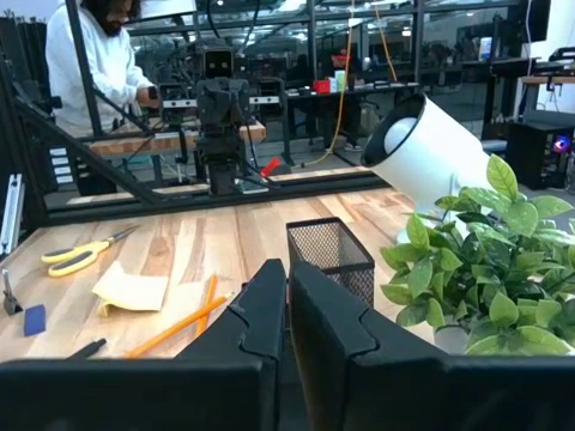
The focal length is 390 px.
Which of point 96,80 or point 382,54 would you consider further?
point 382,54

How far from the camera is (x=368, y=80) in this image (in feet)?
14.677

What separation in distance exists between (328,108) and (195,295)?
13.784 ft

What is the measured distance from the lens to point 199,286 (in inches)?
18.92

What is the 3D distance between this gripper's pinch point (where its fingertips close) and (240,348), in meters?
0.051

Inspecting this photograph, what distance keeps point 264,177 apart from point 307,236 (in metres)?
0.426

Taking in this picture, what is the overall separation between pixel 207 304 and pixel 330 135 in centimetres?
424.9

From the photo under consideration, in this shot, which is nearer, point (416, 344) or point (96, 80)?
point (416, 344)

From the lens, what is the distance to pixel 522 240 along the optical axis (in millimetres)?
240

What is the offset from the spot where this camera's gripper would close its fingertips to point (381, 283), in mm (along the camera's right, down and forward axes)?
(108, 62, 361)

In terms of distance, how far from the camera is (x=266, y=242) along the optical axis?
596 mm

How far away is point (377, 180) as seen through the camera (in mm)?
816

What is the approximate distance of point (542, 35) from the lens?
3593 mm

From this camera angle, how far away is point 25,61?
10.561 ft

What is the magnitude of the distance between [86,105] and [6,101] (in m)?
1.259

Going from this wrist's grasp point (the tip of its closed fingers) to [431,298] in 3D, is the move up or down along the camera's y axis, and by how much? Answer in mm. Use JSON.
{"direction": "down", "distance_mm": 34}

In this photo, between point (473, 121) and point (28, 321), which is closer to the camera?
point (28, 321)

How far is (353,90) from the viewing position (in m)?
4.268

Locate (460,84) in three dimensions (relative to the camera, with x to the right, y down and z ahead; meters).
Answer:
(1.866, -1.422, 4.360)

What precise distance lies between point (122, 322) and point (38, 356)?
0.084 metres

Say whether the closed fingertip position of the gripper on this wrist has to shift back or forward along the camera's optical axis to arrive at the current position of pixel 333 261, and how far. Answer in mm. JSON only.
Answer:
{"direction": "forward", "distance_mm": 294}

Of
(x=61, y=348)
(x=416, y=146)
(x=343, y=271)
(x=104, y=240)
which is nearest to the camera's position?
(x=343, y=271)

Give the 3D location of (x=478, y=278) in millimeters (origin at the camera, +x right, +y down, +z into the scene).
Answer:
(117, 39, 250)

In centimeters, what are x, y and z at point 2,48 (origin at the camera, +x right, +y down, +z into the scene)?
(-47.3, -27.9, 60.6)

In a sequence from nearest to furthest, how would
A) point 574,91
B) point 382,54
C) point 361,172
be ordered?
point 361,172
point 574,91
point 382,54

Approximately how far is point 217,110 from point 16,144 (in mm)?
359

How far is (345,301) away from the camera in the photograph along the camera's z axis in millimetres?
80
